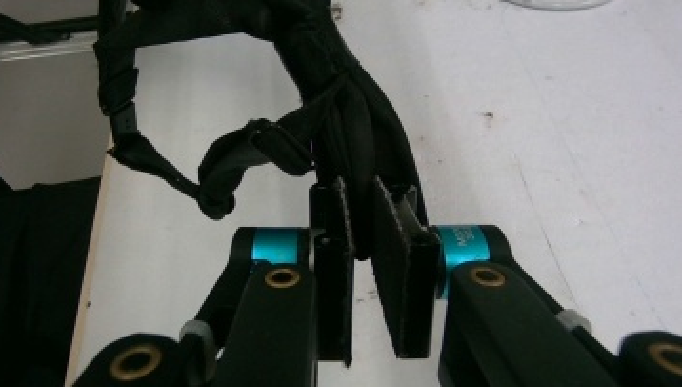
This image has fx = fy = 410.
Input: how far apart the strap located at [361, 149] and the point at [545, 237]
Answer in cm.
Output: 18.8 cm
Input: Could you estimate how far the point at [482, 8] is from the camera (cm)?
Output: 34.2 cm
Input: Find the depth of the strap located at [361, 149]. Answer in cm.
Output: 9.2 cm
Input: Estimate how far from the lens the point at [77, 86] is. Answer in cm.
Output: 112.4 cm
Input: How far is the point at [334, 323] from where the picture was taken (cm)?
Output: 8.2 cm
